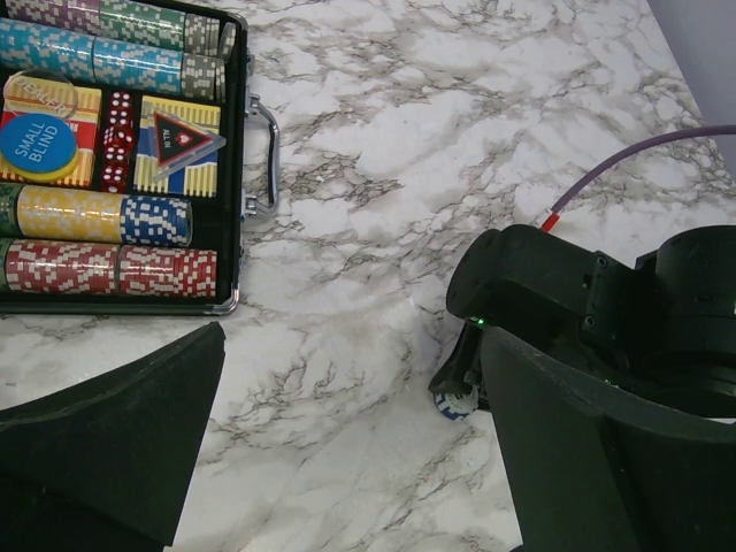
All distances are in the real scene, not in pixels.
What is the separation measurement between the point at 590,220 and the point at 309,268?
1.203ft

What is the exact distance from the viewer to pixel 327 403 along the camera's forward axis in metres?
0.40

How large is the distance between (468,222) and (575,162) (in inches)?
7.80

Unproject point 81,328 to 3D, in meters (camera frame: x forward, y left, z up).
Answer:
(0.357, 0.232, -0.037)

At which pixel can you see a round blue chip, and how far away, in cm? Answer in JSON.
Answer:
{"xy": [37, 140], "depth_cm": 34.6}

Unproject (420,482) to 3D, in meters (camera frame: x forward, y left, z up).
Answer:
(0.411, -0.045, -0.184)

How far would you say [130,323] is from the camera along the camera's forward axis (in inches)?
14.54

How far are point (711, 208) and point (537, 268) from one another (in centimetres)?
59.1

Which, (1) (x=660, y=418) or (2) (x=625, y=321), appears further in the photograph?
(2) (x=625, y=321)

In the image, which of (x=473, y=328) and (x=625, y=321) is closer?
(x=625, y=321)

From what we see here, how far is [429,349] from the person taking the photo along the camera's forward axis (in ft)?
1.47

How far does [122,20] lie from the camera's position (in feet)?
1.28

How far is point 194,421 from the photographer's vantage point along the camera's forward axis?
12.5 centimetres

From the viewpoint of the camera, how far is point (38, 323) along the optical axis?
0.35 metres

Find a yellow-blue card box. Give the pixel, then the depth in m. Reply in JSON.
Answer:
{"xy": [147, 170], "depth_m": 0.377}

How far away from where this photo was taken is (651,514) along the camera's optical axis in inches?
2.46

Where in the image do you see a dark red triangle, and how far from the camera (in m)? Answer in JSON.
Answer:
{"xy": [184, 138], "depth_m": 0.387}

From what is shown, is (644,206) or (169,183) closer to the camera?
(169,183)

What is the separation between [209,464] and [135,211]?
20.9 centimetres

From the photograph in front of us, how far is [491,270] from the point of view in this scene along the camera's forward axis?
242mm
